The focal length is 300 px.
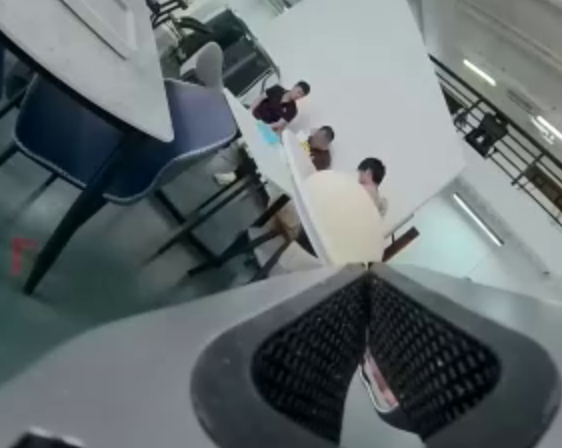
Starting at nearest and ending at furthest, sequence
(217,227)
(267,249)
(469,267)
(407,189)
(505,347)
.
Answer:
(505,347), (267,249), (217,227), (407,189), (469,267)

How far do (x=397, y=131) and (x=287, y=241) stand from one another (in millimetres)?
2120

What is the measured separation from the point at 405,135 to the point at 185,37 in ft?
9.78

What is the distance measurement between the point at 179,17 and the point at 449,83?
14.487 ft

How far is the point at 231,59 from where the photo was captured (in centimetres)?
327.3

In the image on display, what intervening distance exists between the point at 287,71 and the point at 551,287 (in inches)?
193.46

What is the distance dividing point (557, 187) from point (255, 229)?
4510 millimetres

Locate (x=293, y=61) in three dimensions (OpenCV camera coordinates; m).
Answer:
(0.081, -2.107, 3.609)

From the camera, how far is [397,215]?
282.1 cm

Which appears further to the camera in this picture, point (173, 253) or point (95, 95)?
point (173, 253)

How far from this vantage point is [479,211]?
4082 millimetres

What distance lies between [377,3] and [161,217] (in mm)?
3820

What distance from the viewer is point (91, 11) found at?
51.0 cm

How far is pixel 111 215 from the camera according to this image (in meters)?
1.56

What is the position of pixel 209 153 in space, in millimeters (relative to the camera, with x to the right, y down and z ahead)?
(-216, -199, 896)

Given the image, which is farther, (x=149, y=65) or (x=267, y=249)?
(x=267, y=249)

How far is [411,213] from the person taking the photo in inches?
109.15

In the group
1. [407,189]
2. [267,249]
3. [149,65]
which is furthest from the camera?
[407,189]

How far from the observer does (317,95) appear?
11.042ft

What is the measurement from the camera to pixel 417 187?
2.77 meters

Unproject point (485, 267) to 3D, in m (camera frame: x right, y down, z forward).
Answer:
(2.874, 0.816, 3.940)

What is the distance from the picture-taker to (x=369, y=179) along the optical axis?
2.20 m

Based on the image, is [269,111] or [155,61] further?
[269,111]
